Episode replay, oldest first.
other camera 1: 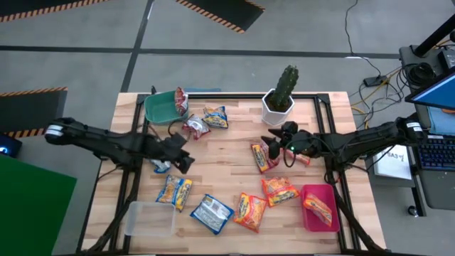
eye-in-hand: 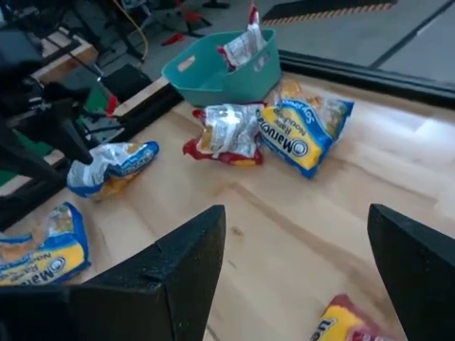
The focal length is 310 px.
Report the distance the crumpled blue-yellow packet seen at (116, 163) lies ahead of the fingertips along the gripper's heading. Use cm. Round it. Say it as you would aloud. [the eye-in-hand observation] thirty-four centimetres
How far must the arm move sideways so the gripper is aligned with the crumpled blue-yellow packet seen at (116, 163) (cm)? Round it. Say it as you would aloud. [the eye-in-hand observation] left: twenty-five centimetres
